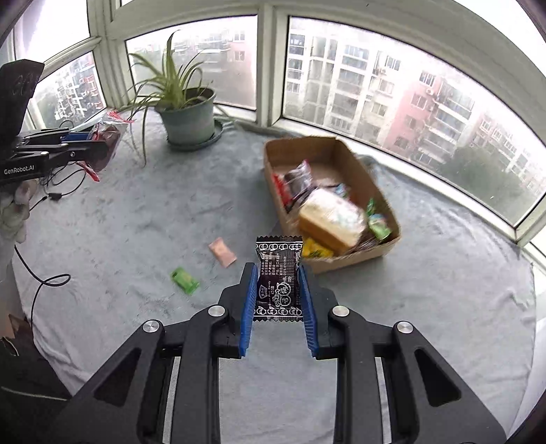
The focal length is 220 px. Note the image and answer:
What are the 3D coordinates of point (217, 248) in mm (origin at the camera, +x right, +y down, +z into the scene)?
(-86, 42, 328)

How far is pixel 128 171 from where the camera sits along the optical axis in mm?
432

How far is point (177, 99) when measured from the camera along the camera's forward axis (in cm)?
39.5

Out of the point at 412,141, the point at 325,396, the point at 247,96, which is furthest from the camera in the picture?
the point at 247,96

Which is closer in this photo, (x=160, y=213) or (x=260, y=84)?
(x=160, y=213)

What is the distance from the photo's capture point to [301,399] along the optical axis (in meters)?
0.203

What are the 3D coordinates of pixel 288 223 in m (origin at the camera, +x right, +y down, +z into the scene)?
(0.020, 0.002, 0.282)

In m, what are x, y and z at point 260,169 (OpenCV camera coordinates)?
(-0.026, -0.108, 0.437)

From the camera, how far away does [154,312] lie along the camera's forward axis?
10.23 inches

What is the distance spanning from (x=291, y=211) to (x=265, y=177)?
102mm

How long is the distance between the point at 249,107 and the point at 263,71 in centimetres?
17.0

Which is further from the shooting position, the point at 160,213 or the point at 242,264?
the point at 160,213

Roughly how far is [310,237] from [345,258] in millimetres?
79

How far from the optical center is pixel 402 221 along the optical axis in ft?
1.225

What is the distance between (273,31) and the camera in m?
0.320

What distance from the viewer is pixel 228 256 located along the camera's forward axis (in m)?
0.320

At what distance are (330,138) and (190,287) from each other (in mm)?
383

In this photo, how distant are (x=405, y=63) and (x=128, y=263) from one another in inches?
25.49

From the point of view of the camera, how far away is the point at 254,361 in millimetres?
234

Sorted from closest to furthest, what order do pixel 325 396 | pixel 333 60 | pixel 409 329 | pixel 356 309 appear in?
pixel 409 329
pixel 325 396
pixel 356 309
pixel 333 60

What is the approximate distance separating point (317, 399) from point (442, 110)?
576mm

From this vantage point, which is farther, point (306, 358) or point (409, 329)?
point (306, 358)

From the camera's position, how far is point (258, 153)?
0.471 m
